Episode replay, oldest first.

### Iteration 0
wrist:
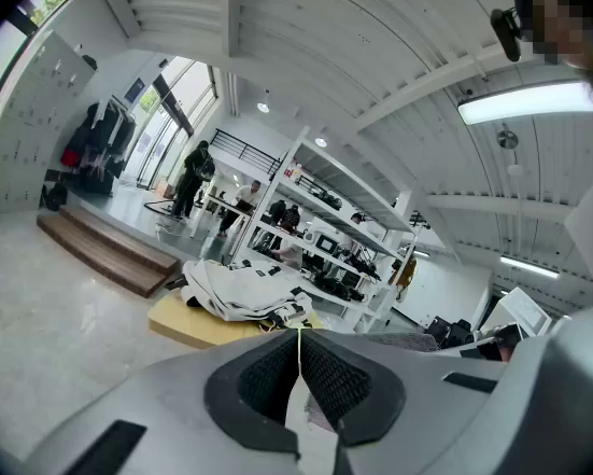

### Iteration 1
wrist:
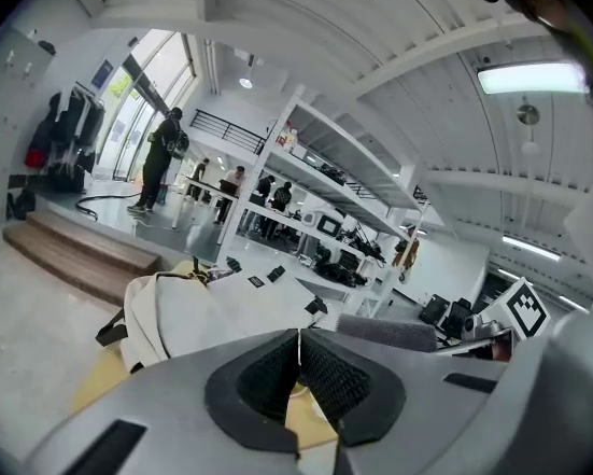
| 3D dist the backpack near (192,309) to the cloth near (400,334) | 0.32 metres |
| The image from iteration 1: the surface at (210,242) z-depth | 2.17 metres |
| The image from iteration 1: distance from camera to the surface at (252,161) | 6.32 metres |
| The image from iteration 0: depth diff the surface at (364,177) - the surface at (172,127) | 2.95 metres |
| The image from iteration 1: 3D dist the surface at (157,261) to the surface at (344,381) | 1.95 metres |
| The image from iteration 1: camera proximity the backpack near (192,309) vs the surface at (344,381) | the surface at (344,381) |
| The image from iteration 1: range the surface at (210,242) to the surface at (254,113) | 6.29 metres |
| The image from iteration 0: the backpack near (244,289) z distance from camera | 0.52 metres |
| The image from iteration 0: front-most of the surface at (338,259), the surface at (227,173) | the surface at (338,259) |
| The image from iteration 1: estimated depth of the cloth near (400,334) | 0.15 metres |
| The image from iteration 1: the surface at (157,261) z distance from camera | 1.36 metres |
